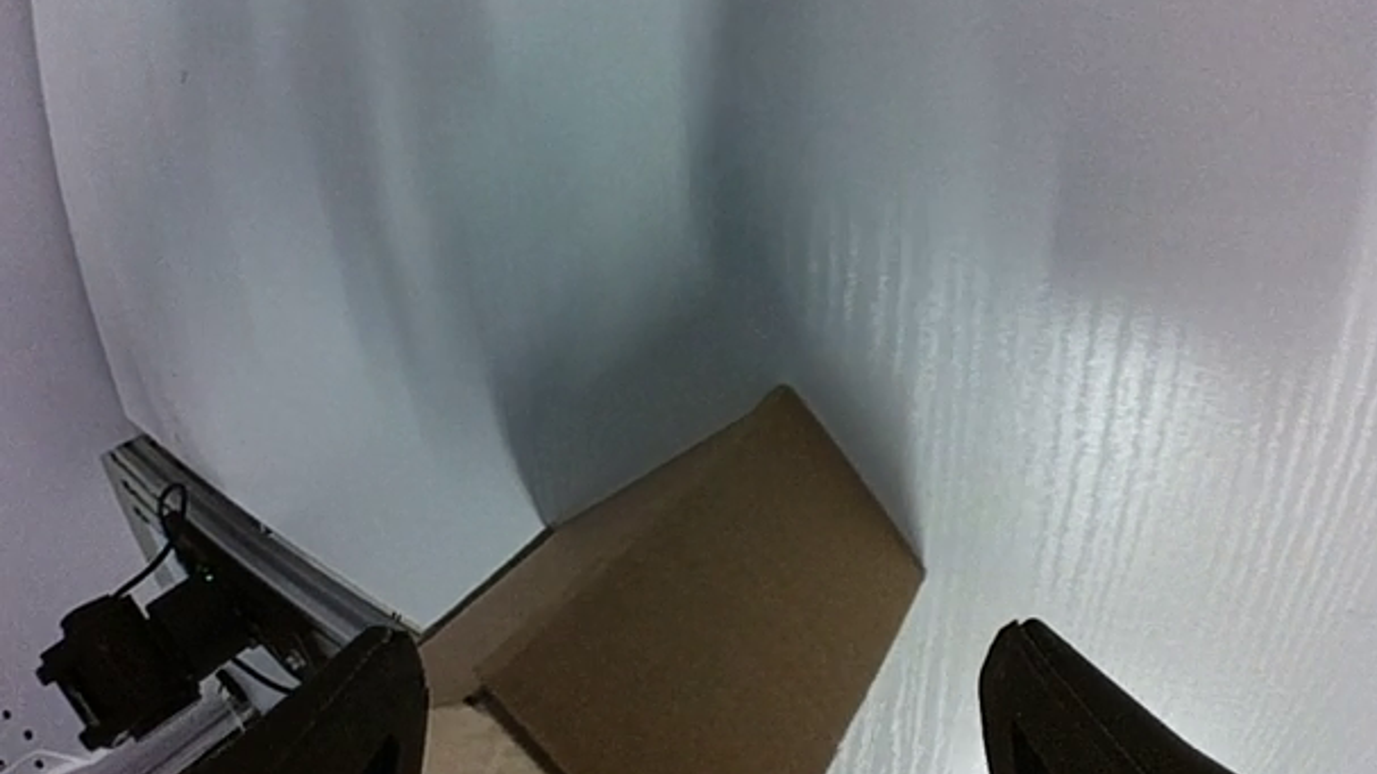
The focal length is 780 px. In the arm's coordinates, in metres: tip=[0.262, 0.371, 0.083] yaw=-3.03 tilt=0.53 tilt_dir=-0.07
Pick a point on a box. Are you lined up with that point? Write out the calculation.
Box: at (672, 661)
Spot straight below the gripper: (902, 393)
Gap right in the image ≈ -0.015 m
Gap up in the image ≈ -0.021 m
Image right, in the arm's axes = (cos(yaw), sin(yaw)) = (cos(-3.03), sin(-3.03)) = (-0.994, -0.111)
Image up, in the arm's axes = (-sin(yaw), cos(yaw)) = (0.111, -0.994)
Move = gap right · image right + gap up · image up = -0.015 · (-0.994, -0.111) + (-0.021) · (0.111, -0.994) = (0.013, 0.023) m
New position = tip + move = (0.262, 0.371) + (0.013, 0.023) = (0.275, 0.394) m
Length of the move = √(0.013² + 0.023²) = 0.026 m
Lined up (within 0.02 m)? 0.026 ≥ 0.02, so no
